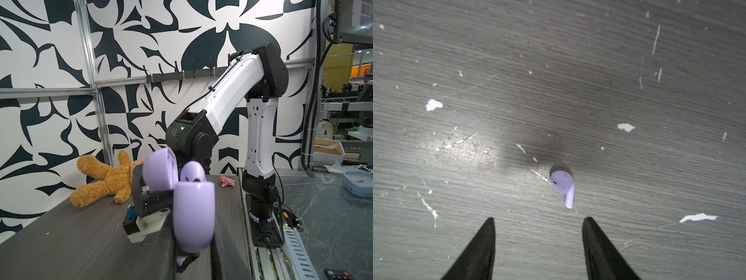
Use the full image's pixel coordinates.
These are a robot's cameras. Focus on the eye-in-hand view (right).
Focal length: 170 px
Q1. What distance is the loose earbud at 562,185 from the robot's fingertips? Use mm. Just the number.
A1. 37

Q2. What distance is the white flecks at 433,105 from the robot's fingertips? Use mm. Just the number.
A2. 98

